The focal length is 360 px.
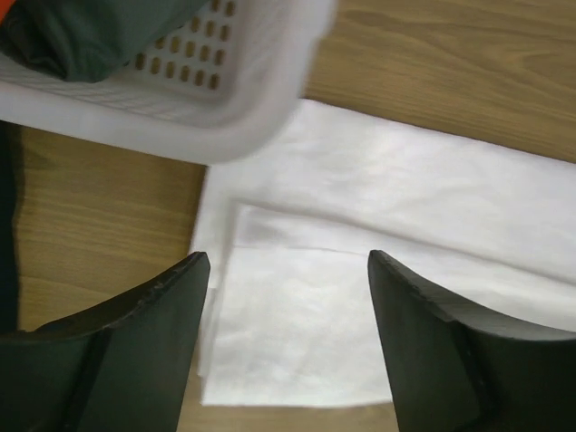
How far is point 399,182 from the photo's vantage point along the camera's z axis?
0.254m

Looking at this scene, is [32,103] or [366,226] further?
[366,226]

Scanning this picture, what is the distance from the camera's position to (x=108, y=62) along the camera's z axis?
187mm

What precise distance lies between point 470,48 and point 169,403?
28.1 cm

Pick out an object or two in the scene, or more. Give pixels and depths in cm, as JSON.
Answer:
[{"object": "dark grey cloth", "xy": [80, 34], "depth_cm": 17.3}]

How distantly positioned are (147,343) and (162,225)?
0.553 ft

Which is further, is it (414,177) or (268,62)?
(414,177)

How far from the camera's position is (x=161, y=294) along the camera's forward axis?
0.316ft

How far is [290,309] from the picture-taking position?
260mm

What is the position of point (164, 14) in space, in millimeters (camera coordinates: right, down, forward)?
(-68, -111, 192)

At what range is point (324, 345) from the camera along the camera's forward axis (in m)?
0.266

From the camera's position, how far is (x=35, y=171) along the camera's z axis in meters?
0.234

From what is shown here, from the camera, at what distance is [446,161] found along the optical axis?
0.837ft

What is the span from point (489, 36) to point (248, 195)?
20.5 centimetres

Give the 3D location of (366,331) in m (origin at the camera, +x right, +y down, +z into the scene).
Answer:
(0.059, 0.087, 0.267)

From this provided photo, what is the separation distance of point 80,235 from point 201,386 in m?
0.139

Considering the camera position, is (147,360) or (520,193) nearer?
(147,360)

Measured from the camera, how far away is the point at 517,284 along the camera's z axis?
271 millimetres
